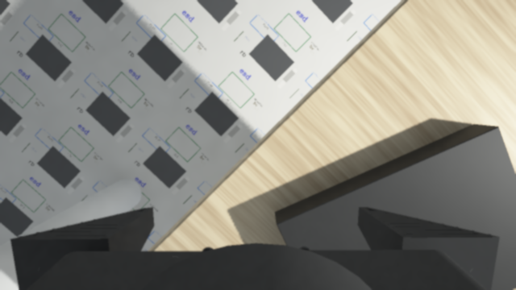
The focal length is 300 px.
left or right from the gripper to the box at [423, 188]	right
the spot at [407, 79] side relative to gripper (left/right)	right
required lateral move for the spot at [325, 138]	right
